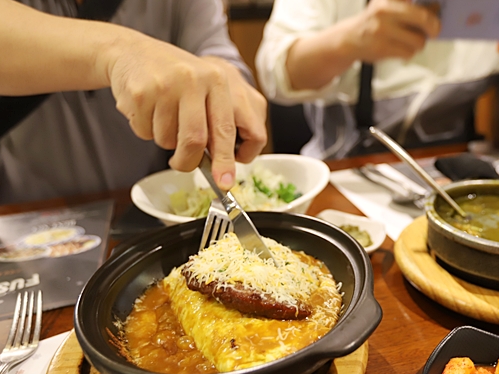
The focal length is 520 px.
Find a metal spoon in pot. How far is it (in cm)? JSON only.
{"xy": [415, 167], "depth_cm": 45.8}
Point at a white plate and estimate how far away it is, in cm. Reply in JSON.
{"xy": [188, 182], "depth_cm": 54.2}
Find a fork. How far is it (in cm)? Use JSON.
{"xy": [215, 224], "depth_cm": 39.5}
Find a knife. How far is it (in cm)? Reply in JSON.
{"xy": [236, 214], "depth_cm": 37.9}
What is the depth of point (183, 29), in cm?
64.9
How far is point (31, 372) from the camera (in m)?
0.339
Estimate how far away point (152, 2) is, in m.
0.605
